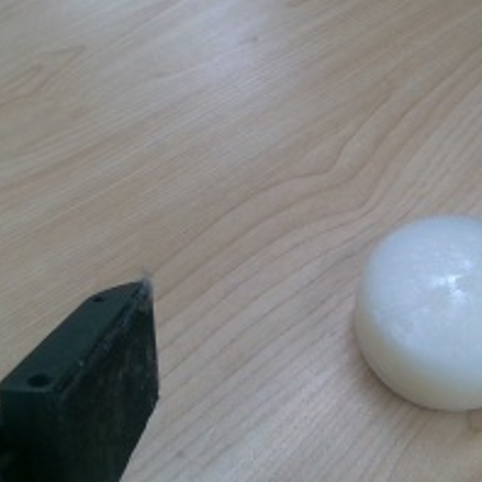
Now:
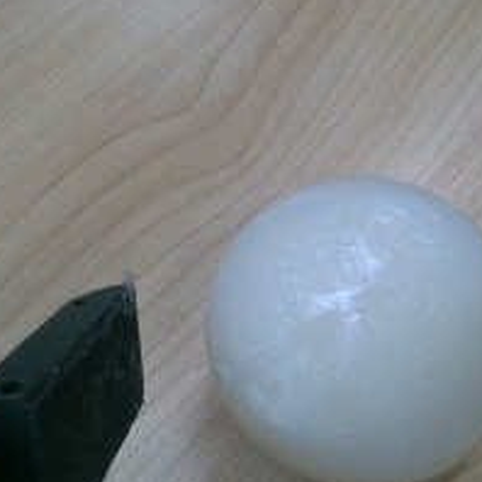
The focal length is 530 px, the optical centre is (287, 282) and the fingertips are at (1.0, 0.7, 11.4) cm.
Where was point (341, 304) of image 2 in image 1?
[449, 283]
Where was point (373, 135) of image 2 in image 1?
[453, 200]
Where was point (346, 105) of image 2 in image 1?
[435, 180]
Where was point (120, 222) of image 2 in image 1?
[278, 238]
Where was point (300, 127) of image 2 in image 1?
[403, 190]
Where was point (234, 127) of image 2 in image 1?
[358, 186]
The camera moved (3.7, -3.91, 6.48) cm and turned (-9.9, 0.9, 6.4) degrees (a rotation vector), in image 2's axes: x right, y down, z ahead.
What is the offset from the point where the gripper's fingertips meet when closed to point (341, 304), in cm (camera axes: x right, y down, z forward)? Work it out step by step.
Same point in image 1: (449, 283)
Lens distortion: small
Corrected for the turn = (449, 283) rotated by (9.9, -0.9, -6.4) degrees = (437, 173)
Disparity in y = 173 - 304 = -131 px
Pixels from centre = 173 - 282 = -109 px
Depth = (focal length * move down - pixels from centre * move ahead) / disparity = (530 * (-3.91) - (-109) * 6.48) / (-131) = (-2072.3 - (-706.32)) / (-131) = -1365.98 / (-131) = 10.4 cm
Right of the camera = (x - centre x) * depth / focal length = (341 - 287) * 10.4 / 530 = 1.1 cm
Down from the camera = (y - centre y) * depth / focal length = (304 - 282) * 10.4 / 530 = 0.4 cm
Offset = (right, down, depth) - fingertips = (1.1, 0.4, 10.4) - (1.0, 0.7, 11.4) = (0.1, -0.3, -1.0) cm
Between the fingers? yes
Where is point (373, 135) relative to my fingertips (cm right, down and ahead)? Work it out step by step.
Same point in image 1: (453, 200)
Lens distortion: small
Corrected for the turn = (453, 200) rotated by (9.9, -0.9, -6.4) degrees = (436, 85)
Disparity in x = 436 - 373 = 63 px
Pixels from centre = 436 - 287 = 149 px
Depth = (focal length * move right - pixels from centre * move ahead) / disparity = (530 * 3.7 - 149 * 6.48) / 63 = (1961 - 965.52) / 63 = 995.48 / 63 = 15.8 cm
Right of the camera = (x - centre x) * depth / focal length = (373 - 287) * 15.8 / 530 = 2.6 cm
Down from the camera = (y - centre y) * depth / focal length = (135 - 282) * 15.8 / 530 = -4.4 cm
Offset = (right, down, depth) - fingertips = (2.6, -4.4, 15.8) - (1.0, 0.7, 11.4) = (1.6, -5.1, 4.4) cm
Between the fingers? no
